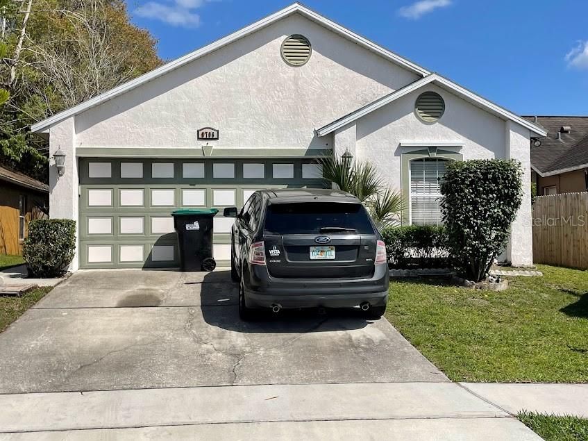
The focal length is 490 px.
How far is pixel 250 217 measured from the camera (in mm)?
7023

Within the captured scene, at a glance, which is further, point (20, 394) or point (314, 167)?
point (314, 167)

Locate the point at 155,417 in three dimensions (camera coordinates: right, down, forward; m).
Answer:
(-1.11, 1.57, 3.91)

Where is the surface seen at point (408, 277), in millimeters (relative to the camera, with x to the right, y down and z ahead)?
(2216, 1101, 9484)

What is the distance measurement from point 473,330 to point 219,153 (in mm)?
6553

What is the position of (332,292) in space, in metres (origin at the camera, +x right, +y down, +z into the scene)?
(0.46, 0.85, 5.82)

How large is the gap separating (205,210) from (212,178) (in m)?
0.87

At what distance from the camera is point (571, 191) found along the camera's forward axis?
18.2 meters

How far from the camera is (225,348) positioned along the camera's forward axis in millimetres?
5633

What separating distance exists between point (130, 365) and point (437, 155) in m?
7.90

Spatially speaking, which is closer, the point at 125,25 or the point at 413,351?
the point at 413,351

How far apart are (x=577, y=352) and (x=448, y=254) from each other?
410 cm

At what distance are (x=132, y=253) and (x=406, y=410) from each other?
798cm

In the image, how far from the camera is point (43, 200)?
21.2 metres

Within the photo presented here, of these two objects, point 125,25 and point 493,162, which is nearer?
point 493,162

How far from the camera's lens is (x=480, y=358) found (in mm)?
5359

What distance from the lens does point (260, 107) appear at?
1086 cm

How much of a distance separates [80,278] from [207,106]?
4.44m

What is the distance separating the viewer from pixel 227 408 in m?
4.10

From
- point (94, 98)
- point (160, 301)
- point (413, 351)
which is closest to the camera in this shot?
point (413, 351)

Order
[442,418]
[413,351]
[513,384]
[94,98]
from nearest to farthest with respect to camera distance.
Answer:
[442,418], [513,384], [413,351], [94,98]

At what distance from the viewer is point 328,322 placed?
6.64m

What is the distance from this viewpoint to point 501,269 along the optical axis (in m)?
10.2
